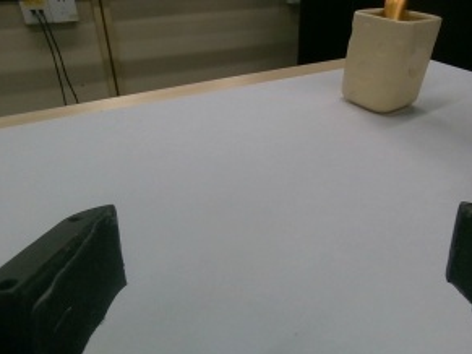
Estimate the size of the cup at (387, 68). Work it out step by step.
Actual size: about 10.0 cm
Edge pixels: (380, 110), (397, 21)
Size in the image = sqrt((397 - 380)^2 + (110 - 21)^2) = 91 px
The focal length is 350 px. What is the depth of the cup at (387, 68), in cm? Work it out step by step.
Distance from the camera = focal length * actual size / size in the image = 350 * 10.0 / 91 = 38.5 cm
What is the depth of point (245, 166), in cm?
33.5
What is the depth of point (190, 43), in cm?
156.6
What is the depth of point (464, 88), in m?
0.538
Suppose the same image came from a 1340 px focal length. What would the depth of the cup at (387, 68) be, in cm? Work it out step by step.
Distance from the camera = focal length * actual size / size in the image = 1340 * 10.0 / 91 = 147.3 cm
